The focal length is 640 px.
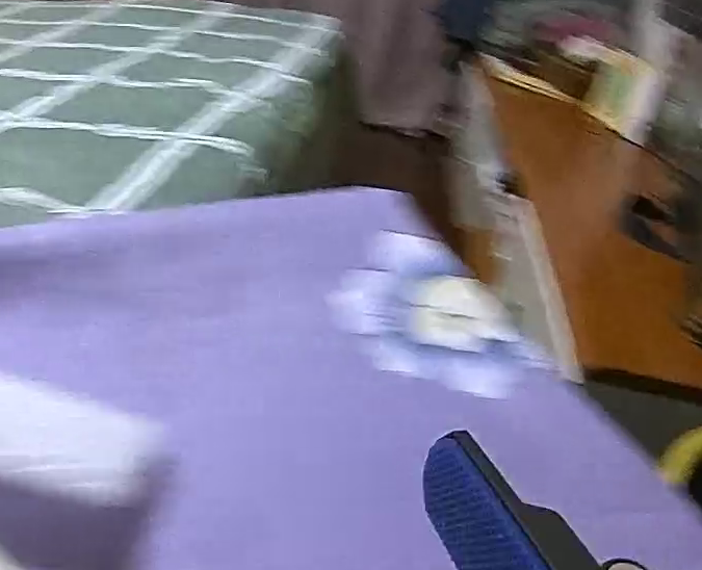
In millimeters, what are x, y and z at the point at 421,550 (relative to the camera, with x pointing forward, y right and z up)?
(257, 36, -111)

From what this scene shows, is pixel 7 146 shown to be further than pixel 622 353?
Yes

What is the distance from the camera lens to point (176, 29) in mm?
1702

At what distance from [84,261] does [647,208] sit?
1.017 meters

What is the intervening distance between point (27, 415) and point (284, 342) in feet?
0.501

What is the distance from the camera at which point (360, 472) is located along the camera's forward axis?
28.8cm

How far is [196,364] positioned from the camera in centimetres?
32.4

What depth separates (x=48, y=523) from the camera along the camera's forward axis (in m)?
0.224

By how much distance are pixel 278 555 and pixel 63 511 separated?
0.295 ft

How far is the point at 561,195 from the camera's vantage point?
1.141 m

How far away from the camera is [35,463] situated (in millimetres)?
213

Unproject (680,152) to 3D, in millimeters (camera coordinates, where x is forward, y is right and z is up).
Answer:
(1566, 931, 337)

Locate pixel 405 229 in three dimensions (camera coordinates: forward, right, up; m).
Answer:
(0.456, 0.039, 0.039)

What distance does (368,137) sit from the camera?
290.8 centimetres

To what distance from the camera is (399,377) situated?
350 millimetres

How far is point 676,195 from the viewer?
44.61 inches

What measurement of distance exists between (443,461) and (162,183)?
0.793 metres

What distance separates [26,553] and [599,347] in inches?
26.97

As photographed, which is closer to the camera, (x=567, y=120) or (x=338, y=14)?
(x=567, y=120)

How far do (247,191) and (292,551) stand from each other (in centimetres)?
72.8

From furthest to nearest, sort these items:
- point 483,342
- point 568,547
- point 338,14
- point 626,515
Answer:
1. point 338,14
2. point 483,342
3. point 626,515
4. point 568,547

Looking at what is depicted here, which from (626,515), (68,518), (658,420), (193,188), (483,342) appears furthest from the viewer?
(193,188)

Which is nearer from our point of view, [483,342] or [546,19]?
[483,342]
